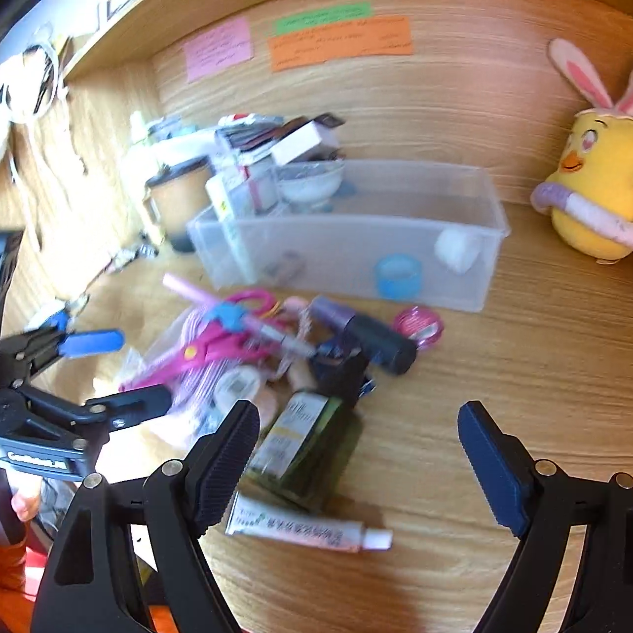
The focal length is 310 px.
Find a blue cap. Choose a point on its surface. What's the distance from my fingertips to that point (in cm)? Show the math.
Where the fingertips would meet: pixel (359, 411), depth: about 12.9 cm
Blue cap: pixel (398, 277), depth: about 22.2 cm
Ahead = object depth - fingertip depth = 22.2 - 12.9 = 9.3 cm
Right of the fingertips: about 3.0 cm
Down from the fingertips: about -7.4 cm
Total distance = sqrt(ahead^2 + right^2 + down^2) = sqrt(9.3^2 + 3.0^2 + (-7.4)^2) = 12.3 cm
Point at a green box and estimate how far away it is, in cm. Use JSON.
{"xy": [304, 444], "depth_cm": 12.1}
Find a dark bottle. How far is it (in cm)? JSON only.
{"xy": [378, 341], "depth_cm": 18.3}
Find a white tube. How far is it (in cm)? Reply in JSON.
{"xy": [309, 531], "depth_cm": 11.5}
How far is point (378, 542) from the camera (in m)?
0.11
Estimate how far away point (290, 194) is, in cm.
36.0
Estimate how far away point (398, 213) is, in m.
0.34
